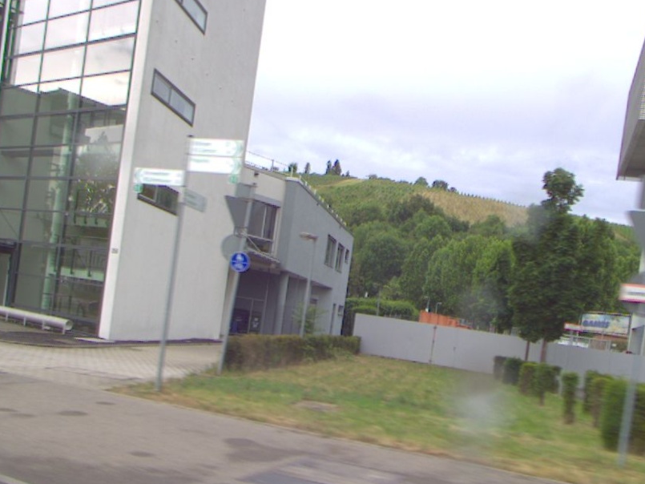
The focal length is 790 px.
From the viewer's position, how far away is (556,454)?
10477mm

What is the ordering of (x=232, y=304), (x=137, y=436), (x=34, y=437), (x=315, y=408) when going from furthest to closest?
(x=232, y=304) > (x=315, y=408) > (x=137, y=436) > (x=34, y=437)

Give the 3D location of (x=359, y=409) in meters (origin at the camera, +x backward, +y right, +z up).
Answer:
(-13.75, 0.65, -2.86)

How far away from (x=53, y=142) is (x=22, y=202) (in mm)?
2903

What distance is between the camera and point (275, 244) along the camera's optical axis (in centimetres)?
4496

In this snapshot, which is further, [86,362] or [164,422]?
[86,362]

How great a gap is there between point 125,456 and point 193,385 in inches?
278

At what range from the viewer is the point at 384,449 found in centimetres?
962

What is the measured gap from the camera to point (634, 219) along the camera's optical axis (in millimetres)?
10524

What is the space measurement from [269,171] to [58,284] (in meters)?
17.9

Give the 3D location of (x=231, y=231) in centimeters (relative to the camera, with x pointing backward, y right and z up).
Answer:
(-3800, -433, 38)

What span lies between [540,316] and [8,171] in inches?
876

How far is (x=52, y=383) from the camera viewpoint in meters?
12.6

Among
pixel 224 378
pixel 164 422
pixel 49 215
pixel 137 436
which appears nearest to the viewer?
pixel 137 436

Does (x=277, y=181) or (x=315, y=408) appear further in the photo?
(x=277, y=181)

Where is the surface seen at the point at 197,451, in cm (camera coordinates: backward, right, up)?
(-852, -138, -222)

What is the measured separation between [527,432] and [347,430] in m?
4.22

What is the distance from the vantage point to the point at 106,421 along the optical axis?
31.9ft

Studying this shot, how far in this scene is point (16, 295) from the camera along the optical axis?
33259 millimetres

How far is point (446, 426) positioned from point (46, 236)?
2582 cm

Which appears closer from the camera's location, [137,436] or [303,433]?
[137,436]

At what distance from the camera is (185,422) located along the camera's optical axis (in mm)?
10131

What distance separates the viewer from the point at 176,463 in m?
7.87
